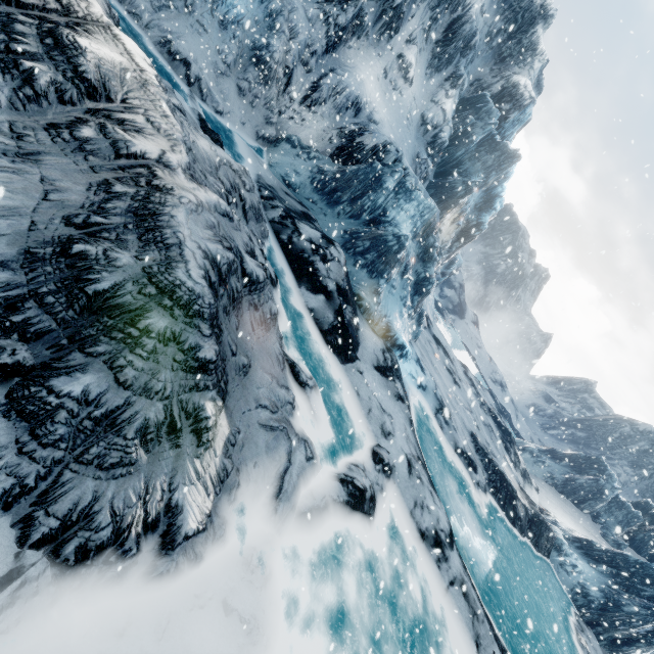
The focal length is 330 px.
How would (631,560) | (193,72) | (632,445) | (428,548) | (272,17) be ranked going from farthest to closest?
(632,445)
(631,560)
(272,17)
(193,72)
(428,548)

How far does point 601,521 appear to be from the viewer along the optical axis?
34000 mm

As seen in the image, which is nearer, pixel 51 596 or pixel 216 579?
pixel 51 596

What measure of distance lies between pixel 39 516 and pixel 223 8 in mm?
17074

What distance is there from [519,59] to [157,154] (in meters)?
41.8

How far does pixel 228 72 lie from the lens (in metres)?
13.2

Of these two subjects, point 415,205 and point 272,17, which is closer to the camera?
point 272,17

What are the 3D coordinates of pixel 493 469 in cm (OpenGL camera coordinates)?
(982, -843, -1933)

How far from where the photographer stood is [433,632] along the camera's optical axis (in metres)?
7.71

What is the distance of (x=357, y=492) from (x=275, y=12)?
726 inches

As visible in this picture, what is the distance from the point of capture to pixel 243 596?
14.2ft

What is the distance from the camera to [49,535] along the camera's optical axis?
299cm

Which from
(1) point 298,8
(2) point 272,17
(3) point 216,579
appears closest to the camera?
(3) point 216,579

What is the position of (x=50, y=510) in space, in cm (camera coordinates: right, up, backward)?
(-254, -169, -301)

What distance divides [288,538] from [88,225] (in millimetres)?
5521

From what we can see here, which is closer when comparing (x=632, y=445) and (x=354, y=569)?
(x=354, y=569)

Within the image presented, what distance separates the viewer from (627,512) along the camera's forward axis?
115ft

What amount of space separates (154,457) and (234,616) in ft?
7.52

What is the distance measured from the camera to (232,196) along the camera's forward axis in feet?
28.5

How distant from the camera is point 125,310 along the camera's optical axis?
12.3 feet

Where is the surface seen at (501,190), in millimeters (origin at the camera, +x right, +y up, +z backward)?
(17566, 13754, -32969)

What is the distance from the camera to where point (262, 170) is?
13.3 m

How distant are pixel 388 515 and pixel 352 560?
218 centimetres
